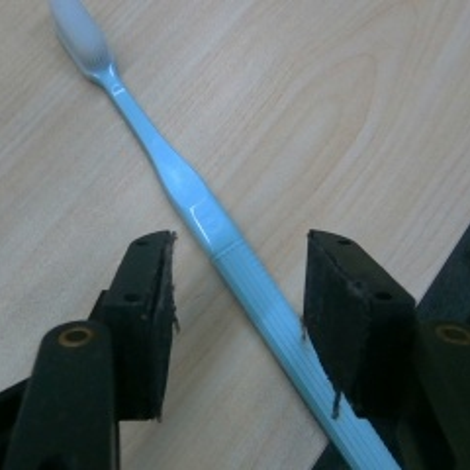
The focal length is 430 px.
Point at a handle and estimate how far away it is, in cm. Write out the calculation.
Position in the image: (253, 273)
Endpoints: (227, 285), (260, 263)
Span in pixels = sqrt((260 - 227)**2 + (285 - 263)**2) = 40 px
Actual span ~ 1.2 cm
Depth = focal length * actual span / span in pixels = 430 * 1.2 / 40 = 12.9 cm
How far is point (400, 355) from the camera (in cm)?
7.2
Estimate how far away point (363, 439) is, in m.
0.124
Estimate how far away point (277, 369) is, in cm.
13.2
